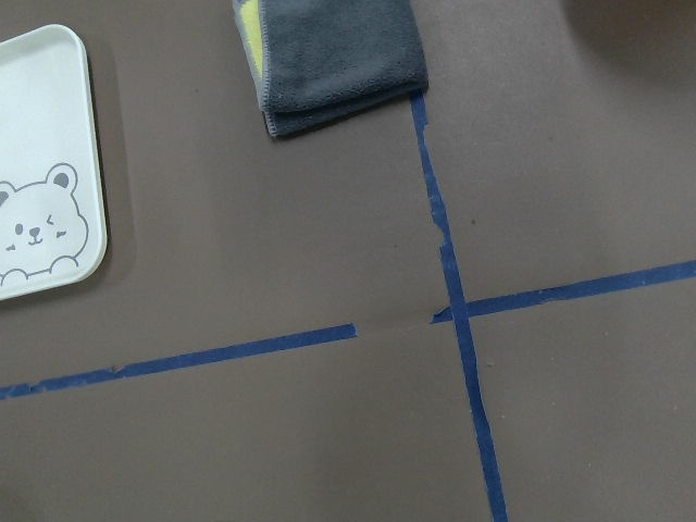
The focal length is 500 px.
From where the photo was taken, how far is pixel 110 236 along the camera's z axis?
40.7 cm

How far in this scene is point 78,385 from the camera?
1.309 feet

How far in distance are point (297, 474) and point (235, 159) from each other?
23.6 cm

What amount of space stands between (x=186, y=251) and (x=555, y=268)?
0.267 m

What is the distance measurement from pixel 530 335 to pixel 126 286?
30.3 cm

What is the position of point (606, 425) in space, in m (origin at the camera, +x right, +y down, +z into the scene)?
(0.159, 0.103, 0.310)

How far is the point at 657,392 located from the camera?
305 mm

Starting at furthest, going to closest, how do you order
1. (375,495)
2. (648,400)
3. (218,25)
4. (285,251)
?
(218,25) > (285,251) > (375,495) > (648,400)

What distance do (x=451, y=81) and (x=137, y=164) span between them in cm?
25.5

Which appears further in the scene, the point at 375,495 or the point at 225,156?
the point at 225,156

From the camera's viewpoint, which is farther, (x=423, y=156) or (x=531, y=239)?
(x=423, y=156)

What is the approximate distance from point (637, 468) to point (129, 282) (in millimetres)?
377

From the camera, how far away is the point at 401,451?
1.104 ft

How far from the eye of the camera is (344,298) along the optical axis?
1.169 ft

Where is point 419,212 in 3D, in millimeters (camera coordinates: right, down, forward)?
(49, -33, 350)

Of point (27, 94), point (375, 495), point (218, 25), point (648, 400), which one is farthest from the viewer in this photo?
point (27, 94)

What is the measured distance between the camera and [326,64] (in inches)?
14.32

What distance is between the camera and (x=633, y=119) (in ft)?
1.064

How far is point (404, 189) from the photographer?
0.354 m

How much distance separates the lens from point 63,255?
41.2 centimetres

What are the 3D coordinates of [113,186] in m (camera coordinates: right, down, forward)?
(-0.193, -0.060, 0.411)

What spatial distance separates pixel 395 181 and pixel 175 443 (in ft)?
0.828
